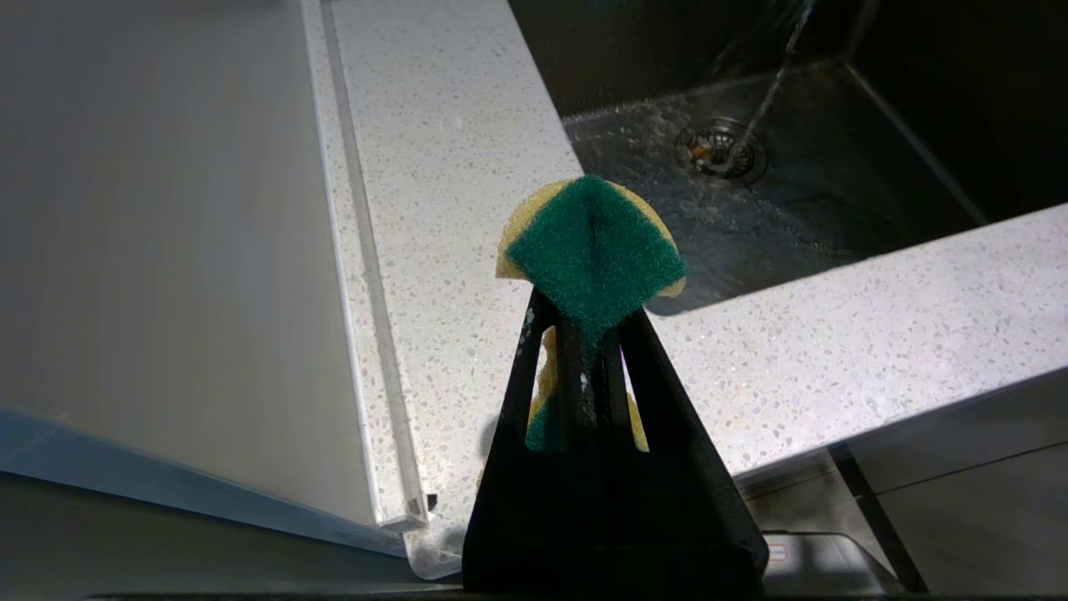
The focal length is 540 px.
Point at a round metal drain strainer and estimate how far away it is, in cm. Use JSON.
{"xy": [724, 157], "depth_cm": 69.3}
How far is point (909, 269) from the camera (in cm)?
34.9
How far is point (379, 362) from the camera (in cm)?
31.0
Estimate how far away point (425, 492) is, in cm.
28.7
